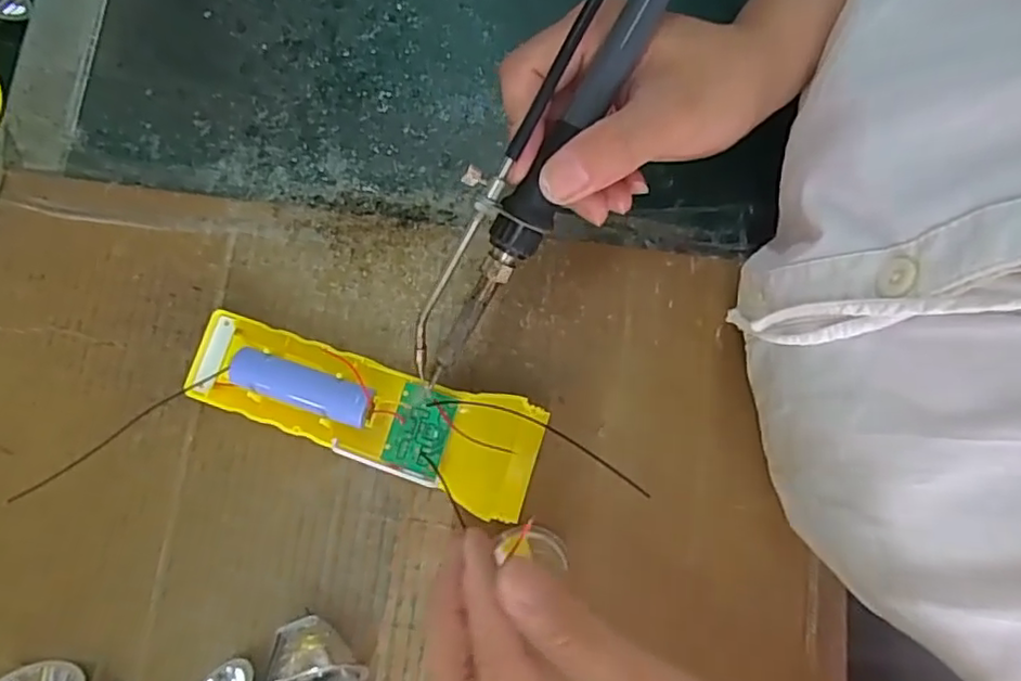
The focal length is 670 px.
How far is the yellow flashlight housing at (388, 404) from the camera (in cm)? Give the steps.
Opposite edges: (191, 363), (534, 468)
Real span ≈ 16.0 cm
Span in the image = √((534 - 191)² + (468 - 363)²) = 359 px
Depth = focal length × real span / span in the image = 670 × 16.0 / 359 = 29.9 cm
